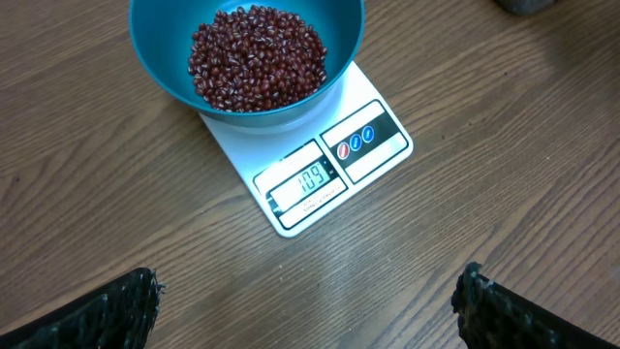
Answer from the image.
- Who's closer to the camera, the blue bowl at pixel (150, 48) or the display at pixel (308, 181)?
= blue bowl
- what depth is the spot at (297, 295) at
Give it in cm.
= 27.5
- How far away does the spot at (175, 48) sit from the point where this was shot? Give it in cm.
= 26.2
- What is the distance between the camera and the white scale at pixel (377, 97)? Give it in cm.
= 30.0
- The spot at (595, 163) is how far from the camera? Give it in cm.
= 31.7
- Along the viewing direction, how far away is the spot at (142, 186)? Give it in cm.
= 29.2
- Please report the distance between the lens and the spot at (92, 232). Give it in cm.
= 28.0
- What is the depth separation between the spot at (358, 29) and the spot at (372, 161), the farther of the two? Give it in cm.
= 6.5
